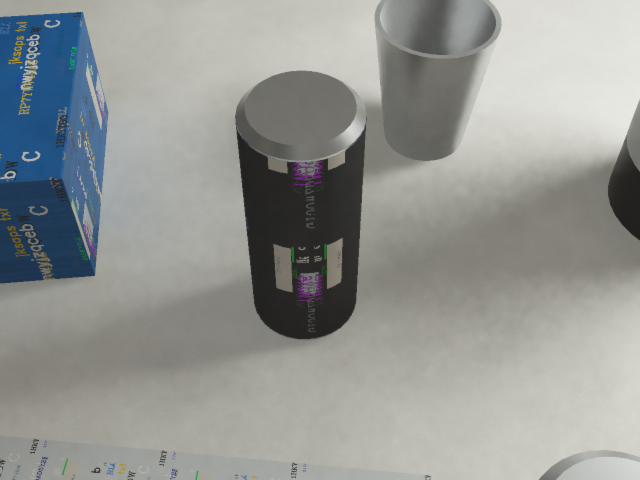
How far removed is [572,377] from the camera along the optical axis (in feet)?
1.36

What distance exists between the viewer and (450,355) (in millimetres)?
423

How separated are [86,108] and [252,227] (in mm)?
150

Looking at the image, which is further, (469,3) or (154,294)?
(469,3)

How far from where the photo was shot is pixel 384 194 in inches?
19.37

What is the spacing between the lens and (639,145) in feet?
1.46

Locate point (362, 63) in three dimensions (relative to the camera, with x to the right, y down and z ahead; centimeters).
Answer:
(2.8, -11.8, 56.8)

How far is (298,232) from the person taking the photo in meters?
0.36

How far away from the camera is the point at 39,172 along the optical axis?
397mm

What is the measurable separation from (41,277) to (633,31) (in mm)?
424

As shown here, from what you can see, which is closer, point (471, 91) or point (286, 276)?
point (286, 276)

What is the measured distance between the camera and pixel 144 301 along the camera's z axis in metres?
0.44

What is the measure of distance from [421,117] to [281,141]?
0.555ft

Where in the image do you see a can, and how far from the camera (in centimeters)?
[302, 199], 34.3 centimeters

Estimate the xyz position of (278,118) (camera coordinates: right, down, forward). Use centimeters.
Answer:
(-1.6, -4.8, 33.6)

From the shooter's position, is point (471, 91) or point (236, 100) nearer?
point (471, 91)

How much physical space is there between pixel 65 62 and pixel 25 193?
0.284ft

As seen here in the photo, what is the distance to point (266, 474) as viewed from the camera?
38.2cm
